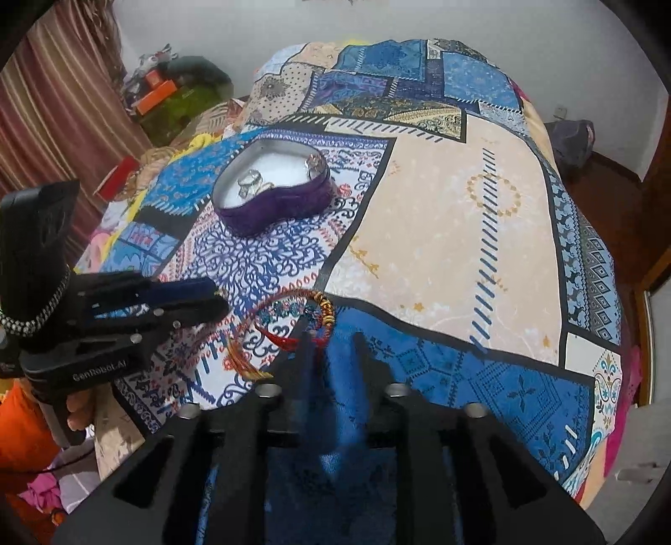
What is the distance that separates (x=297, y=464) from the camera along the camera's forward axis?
3.48 inches

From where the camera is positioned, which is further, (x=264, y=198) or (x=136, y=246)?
(x=136, y=246)

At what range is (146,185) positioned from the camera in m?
0.772

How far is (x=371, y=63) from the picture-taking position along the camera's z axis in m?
0.535

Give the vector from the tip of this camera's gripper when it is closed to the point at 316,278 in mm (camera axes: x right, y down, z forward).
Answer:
(-7, -36, 34)

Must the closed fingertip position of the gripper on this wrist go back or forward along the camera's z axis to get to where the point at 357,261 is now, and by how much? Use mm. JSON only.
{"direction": "forward", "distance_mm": 41}

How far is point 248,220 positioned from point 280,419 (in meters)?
0.162

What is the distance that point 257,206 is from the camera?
0.191m

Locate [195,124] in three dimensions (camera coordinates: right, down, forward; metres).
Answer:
(-0.659, -0.766, 1.012)

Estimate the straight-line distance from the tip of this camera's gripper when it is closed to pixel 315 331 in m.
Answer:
0.014

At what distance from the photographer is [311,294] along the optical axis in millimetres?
157

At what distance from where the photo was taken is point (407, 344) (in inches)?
5.16

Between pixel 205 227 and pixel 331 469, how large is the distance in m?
0.235

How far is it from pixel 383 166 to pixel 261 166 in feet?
0.376

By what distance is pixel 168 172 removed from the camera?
336 mm

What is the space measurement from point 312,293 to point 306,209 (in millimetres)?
81

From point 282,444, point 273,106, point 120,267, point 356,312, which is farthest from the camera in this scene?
point 273,106

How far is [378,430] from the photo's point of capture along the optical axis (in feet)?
0.213

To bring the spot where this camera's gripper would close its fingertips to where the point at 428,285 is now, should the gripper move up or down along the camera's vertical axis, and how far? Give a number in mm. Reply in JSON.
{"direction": "up", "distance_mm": 31}

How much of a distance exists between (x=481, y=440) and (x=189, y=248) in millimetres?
257

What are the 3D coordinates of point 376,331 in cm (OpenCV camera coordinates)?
(2.7, 2.9, 13.4)

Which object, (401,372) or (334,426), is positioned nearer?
(334,426)

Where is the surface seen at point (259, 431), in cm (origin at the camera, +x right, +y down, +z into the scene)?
(-1.9, 4.3, 6.1)

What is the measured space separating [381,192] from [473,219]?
0.266 ft

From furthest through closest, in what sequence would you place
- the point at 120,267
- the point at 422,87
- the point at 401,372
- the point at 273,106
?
the point at 273,106
the point at 422,87
the point at 120,267
the point at 401,372

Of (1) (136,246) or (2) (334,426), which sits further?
(1) (136,246)

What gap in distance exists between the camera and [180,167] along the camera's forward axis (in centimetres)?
33.1
